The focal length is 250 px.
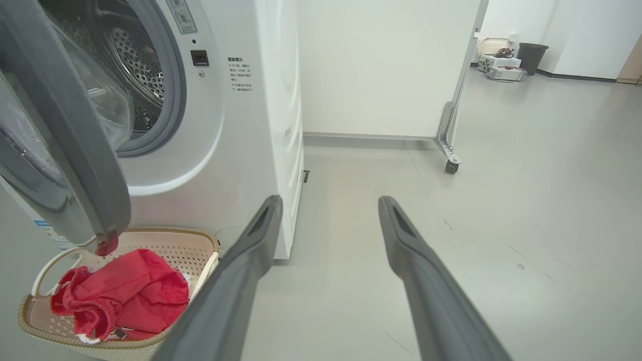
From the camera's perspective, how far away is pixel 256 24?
0.926 ft

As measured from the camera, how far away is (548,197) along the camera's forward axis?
76.2 centimetres

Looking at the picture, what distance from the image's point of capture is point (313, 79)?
2.830ft

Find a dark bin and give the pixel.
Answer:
(531, 52)

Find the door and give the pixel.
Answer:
(75, 151)

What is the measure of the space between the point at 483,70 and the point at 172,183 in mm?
2820

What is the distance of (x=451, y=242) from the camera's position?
2.026 feet

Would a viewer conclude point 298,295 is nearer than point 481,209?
Yes

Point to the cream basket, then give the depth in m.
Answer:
(200, 245), 0.473 m

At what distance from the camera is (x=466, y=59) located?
0.794 m

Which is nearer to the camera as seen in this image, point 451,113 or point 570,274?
point 570,274

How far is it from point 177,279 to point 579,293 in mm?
804

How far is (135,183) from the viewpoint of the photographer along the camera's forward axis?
0.440 m

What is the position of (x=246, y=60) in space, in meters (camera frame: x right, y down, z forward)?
(-0.091, -0.148, 0.304)

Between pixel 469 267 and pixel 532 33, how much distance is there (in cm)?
300.6

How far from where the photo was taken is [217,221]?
469 mm

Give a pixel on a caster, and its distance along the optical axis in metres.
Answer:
[451, 165], 0.868 metres

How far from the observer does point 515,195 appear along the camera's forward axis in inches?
30.42

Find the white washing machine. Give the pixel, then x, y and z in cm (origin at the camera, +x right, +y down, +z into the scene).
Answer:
(241, 126), at (-11.3, -7.7, 35.5)

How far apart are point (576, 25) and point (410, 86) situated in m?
2.408

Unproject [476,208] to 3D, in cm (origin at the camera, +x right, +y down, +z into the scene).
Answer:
(46.4, 8.5, 72.6)
